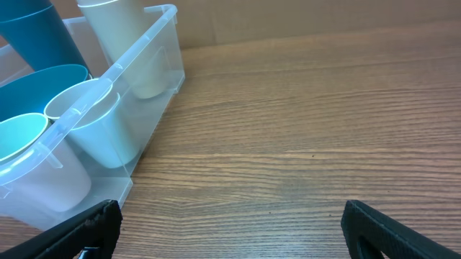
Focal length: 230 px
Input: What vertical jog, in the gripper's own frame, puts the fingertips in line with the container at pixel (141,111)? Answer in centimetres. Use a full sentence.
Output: The up/down offset of the container at pixel (141,111) from the tool axis, in the gripper's frame, is 4.1 cm down.
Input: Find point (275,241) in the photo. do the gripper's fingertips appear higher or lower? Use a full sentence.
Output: In the photo, the gripper's fingertips appear higher than point (275,241).
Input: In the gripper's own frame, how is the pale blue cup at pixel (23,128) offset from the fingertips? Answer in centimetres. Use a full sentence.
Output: Using the gripper's own axes, the move from the fingertips to the pale blue cup at pixel (23,128) is 22.5 cm left, 3.4 cm down and 15.6 cm forward.
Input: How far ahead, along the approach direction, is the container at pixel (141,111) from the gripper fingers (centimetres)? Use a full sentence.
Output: Counting only the direction the gripper points, the container at pixel (141,111) is ahead of the jaw tips by 23.0 cm.
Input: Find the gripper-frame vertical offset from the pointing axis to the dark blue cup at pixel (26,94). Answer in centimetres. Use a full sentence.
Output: The gripper's vertical error to the dark blue cup at pixel (26,94), expressed in its own frame, is 3.5 cm down.
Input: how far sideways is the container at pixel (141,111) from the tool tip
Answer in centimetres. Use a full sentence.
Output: The TCP must translate sideways to align with the container at pixel (141,111), by 12.1 cm left.
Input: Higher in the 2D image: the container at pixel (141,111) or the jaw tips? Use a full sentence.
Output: In the 2D image, the container at pixel (141,111) appears higher than the jaw tips.
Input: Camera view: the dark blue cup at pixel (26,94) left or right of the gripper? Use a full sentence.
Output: From the hand's current position, the dark blue cup at pixel (26,94) is to the left.
